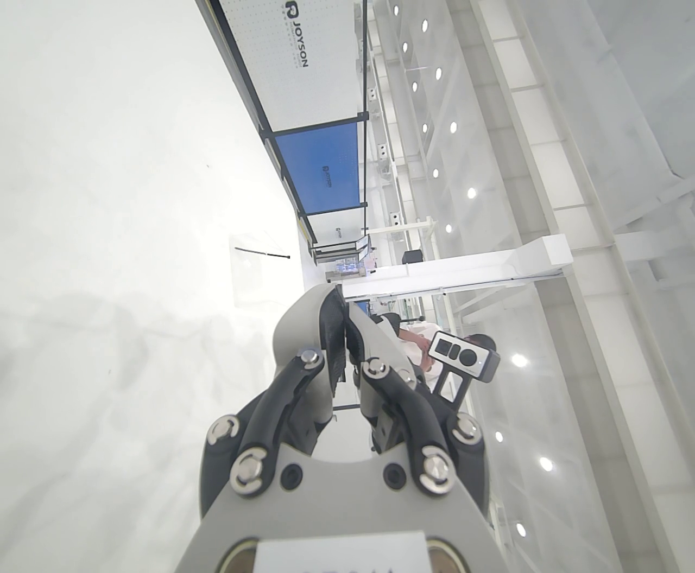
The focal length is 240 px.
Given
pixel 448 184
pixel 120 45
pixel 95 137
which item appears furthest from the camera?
pixel 448 184

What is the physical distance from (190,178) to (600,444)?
4302mm

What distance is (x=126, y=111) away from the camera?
169 mm

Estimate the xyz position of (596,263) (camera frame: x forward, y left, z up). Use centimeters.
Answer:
(280.6, -296.6, 33.2)

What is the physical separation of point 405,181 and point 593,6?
2920 millimetres

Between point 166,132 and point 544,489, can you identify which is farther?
point 544,489

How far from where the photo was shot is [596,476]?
8.948 feet

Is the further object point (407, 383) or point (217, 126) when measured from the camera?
point (217, 126)

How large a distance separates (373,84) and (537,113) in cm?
317.1

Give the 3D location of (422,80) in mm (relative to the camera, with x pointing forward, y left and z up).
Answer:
(4719, -1607, 4112)

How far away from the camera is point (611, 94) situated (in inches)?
109.72

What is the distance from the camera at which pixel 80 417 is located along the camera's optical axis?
0.121 meters

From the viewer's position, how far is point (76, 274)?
4.99 inches

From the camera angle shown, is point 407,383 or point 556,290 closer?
point 407,383

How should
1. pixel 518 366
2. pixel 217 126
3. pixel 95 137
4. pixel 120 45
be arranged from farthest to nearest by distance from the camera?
pixel 518 366 > pixel 217 126 > pixel 120 45 > pixel 95 137

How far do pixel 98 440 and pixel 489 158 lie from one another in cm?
482.1

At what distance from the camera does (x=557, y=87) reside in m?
3.306

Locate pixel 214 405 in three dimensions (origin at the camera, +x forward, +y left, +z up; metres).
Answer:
(0.229, 0.119, -0.107)

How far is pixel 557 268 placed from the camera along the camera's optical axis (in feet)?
9.569

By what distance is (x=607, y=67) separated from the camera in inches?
110.64

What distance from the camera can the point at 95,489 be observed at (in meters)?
0.123

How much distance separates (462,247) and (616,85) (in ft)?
7.925

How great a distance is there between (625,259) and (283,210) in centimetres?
400.9
